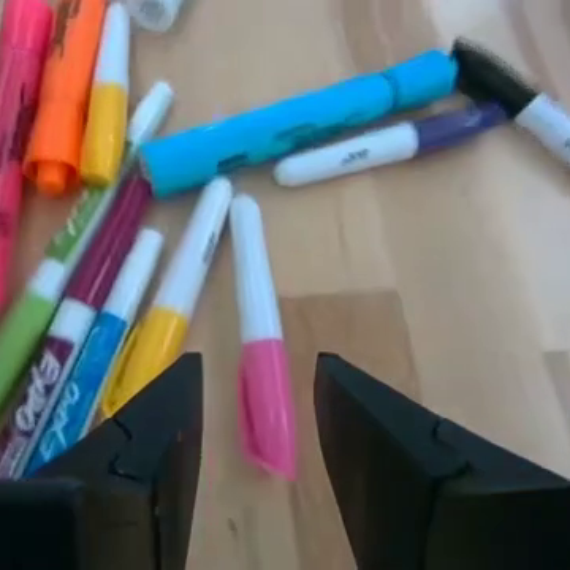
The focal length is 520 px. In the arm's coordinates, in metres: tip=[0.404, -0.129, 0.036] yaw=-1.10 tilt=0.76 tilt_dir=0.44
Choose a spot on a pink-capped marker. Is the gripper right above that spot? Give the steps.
Pink-capped marker: at (266, 390)
Where the gripper would land: (248, 413)
Error right in the picture ≈ 0.005 m
Error up in the picture ≈ 0.006 m
Picture right, in the arm's axes = (cos(yaw), sin(yaw)) = (cos(-1.10), sin(-1.10)) = (0.454, -0.891)
Picture up, in the arm's axes = (-sin(yaw), cos(yaw)) = (0.891, 0.454)
Move = error right × picture right + error up × picture up = 0.005 × (0.454, -0.891) + 0.006 × (0.891, 0.454) = (0.008, -0.002) m
Target = tip + move = (0.404, -0.129) + (0.008, -0.002) = (0.412, -0.131) m
Distance to move = √(0.008² + (-0.002)²) = 0.008 m
Lined up (within 0.02 m)? 0.008 < 0.02, so yes
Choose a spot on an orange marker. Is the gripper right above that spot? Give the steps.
Orange marker: at (56, 143)
Where the gripper would land: (248, 413)
Error right in the picture ≈ -0.060 m
Error up in the picture ≈ 0.082 m
Picture right, in the arm's axes = (cos(yaw), sin(yaw)) = (cos(-1.10), sin(-1.10)) = (0.454, -0.891)
Picture up, in the arm's axes = (-sin(yaw), cos(yaw)) = (0.891, 0.454)
Move = error right × picture right + error up × picture up = -0.060 × (0.454, -0.891) + 0.082 × (0.891, 0.454) = (0.046, 0.091) m
Target = tip + move = (0.404, -0.129) + (0.046, 0.091) = (0.450, -0.038) m
Distance to move = √(0.046² + 0.091²) = 0.102 m
Lined up (within 0.02 m)? 0.102 ≥ 0.02, so no
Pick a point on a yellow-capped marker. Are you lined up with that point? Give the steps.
Yellow-capped marker: at (108, 100)
Where the gripper would land: (248, 413)
Error right in the picture ≈ -0.045 m
Error up in the picture ≈ 0.101 m
Picture right, in the arm's axes = (cos(yaw), sin(yaw)) = (cos(-1.10), sin(-1.10)) = (0.454, -0.891)
Picture up, in the arm's axes = (-sin(yaw), cos(yaw)) = (0.891, 0.454)
Move = error right × picture right + error up × picture up = -0.045 × (0.454, -0.891) + 0.101 × (0.891, 0.454) = (0.070, 0.086) m
Target = tip + move = (0.404, -0.129) + (0.070, 0.086) = (0.474, -0.043) m
Distance to move = √(0.070² + 0.086²) = 0.111 m
Lined up (within 0.02 m)? 0.111 ≥ 0.02, so no
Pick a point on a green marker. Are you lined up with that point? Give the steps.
Green marker: at (30, 314)
Where the gripper would land: (248, 413)
Error right in the picture ≈ -0.063 m
Error up in the picture ≈ 0.028 m
Picture right, in the arm's axes = (cos(yaw), sin(yaw)) = (cos(-1.10), sin(-1.10)) = (0.454, -0.891)
Picture up, in the arm's axes = (-sin(yaw), cos(yaw)) = (0.891, 0.454)
Move = error right × picture right + error up × picture up = -0.063 × (0.454, -0.891) + 0.028 × (0.891, 0.454) = (-0.004, 0.069) m
Target = tip + move = (0.404, -0.129) + (-0.004, 0.069) = (0.400, -0.060) m
Distance to move = √((-0.004)² + 0.069²) = 0.069 m
Lined up (within 0.02 m)? 0.069 ≥ 0.02, so no
